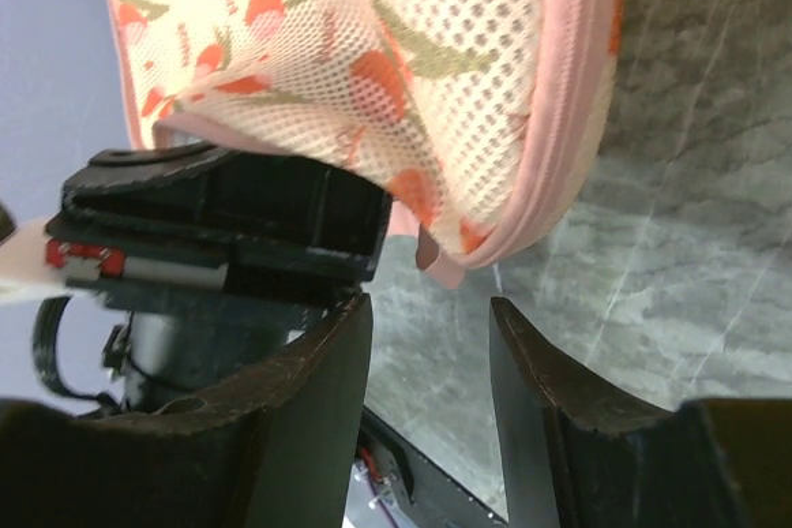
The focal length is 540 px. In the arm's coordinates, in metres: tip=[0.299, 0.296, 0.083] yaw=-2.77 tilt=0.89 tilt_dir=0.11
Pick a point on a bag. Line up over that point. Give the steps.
Bag: at (488, 23)
Going straight down, the gripper lands at: (585, 216)
Gap right in the image ≈ 0.009 m (measured in the arm's xy plane; from this camera angle, the point appears left of the landing spot)
Gap up in the image ≈ 0.077 m
Image right, in the arm's axes = (cos(yaw), sin(yaw)) = (cos(-2.77), sin(-2.77)) = (-0.932, -0.363)
Image up, in the arm's axes = (-sin(yaw), cos(yaw)) = (0.363, -0.932)
Move = gap right * image right + gap up * image up = 0.009 * (-0.932, -0.363) + 0.077 * (0.363, -0.932) = (0.020, -0.075) m
Goal = tip + move = (0.299, 0.296) + (0.020, -0.075) = (0.319, 0.221) m
Length of the move = sqrt(0.020^2 + (-0.075)^2) = 0.078 m
Lined up before moving (within 0.02 m)? 0.078 >= 0.02, so no
